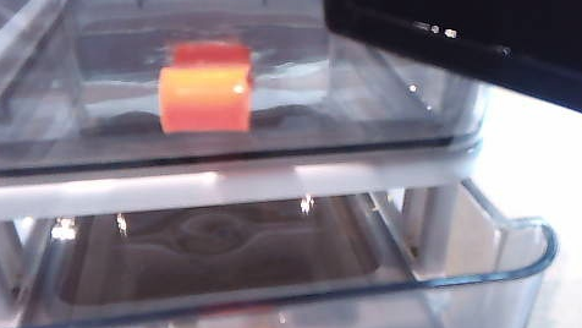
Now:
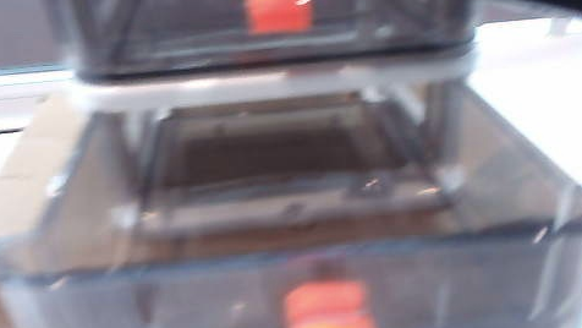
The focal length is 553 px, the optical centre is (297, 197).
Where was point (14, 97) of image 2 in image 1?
out of view
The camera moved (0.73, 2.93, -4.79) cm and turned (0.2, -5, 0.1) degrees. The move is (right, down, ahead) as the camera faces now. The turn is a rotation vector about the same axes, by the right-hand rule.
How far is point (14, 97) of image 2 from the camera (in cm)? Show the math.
Match in image 1: out of view, so can't triangulate
Depth by eye ≈ 60.2 cm
